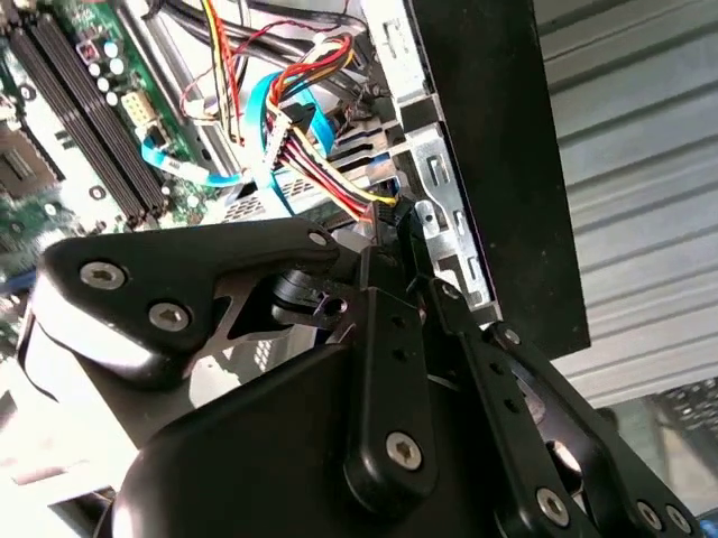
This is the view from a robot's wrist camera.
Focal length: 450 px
If you measured from the camera, would point (514, 48) or point (632, 316) be closer? -> Point (514, 48)
Camera distance of point (486, 417)? [centimetres] A rough figure will do. Spell it out. -> Eight centimetres
Can you tell how far point (485, 187) is from the camera? [centimetres] A rough figure will do. Spell it out. -> Sixteen centimetres
How far from the camera would you say point (369, 457) is? [centimetres] A rough figure will do. Spell it out. -> Six centimetres
point (319, 327) further from lens than point (167, 118)
Answer yes or no. -> No
